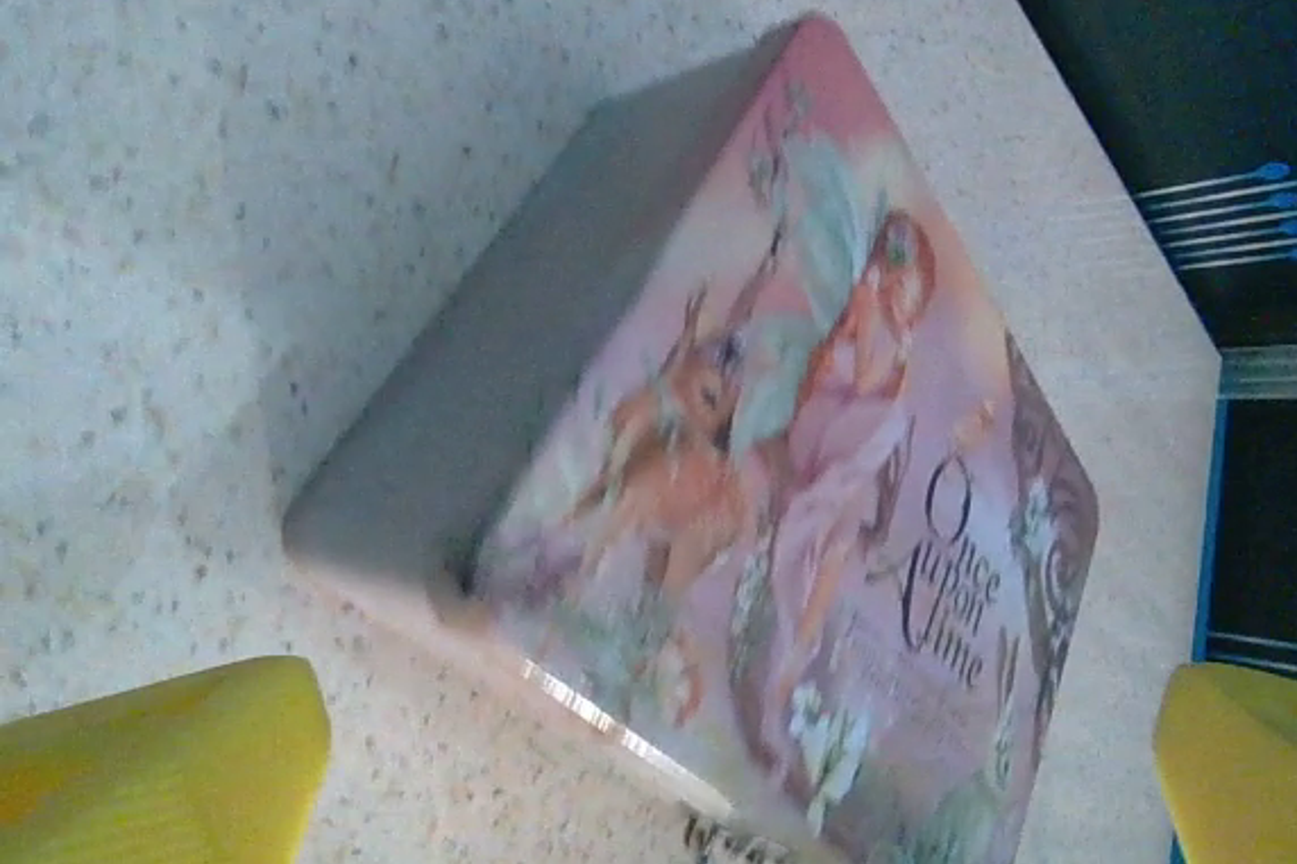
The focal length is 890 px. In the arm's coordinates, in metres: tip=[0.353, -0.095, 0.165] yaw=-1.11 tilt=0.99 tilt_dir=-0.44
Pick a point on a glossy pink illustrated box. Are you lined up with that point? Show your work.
Glossy pink illustrated box: at (717, 463)
Where the gripper would land, going straight down: (203, 569)
Error right in the image ≈ 0.074 m
Error up in the image ≈ 0.023 m
Image right, in the arm's axes = (cos(yaw), sin(yaw)) = (cos(-1.11), sin(-1.11)) = (0.445, -0.896)
Image up, in the arm's axes = (-sin(yaw), cos(yaw)) = (0.896, 0.445)
Move = error right · image right + error up · image up = 0.074 · (0.445, -0.896) + 0.023 · (0.896, 0.445) = (0.054, -0.056) m
Target = tip + move = (0.353, -0.095) + (0.054, -0.056) = (0.407, -0.151) m
Length of the move = √(0.054² + (-0.056)²) = 0.078 m
Lined up (within 0.02 m)? 0.078 ≥ 0.02, so no
